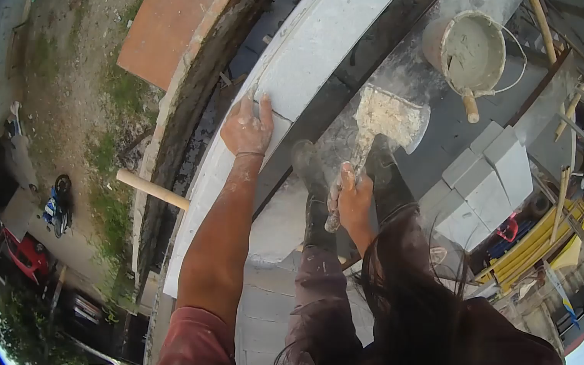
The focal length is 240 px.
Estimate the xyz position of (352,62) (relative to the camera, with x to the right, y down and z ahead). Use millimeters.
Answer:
(660, -1351, 2348)

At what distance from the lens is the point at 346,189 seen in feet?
1.360

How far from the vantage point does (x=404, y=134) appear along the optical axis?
336 mm

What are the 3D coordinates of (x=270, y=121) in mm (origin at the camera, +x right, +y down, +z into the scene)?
(-41, -115, 441)

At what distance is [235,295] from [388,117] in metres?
0.349

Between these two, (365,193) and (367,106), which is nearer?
(367,106)

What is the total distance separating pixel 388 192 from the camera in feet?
2.185

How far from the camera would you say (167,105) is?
161.6cm

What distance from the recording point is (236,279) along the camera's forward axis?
30.5cm

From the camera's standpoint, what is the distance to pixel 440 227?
0.978 meters

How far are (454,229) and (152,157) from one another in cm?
238.6

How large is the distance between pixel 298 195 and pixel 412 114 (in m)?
0.752

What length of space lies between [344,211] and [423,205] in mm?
877

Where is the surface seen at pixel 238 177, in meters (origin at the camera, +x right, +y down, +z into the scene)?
(-0.096, -0.008, 0.414)

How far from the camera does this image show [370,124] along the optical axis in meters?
0.364

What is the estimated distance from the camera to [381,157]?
0.738 m

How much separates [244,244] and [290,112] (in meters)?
0.264

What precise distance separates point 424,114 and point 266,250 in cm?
113.2

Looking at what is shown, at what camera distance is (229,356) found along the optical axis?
0.208 m
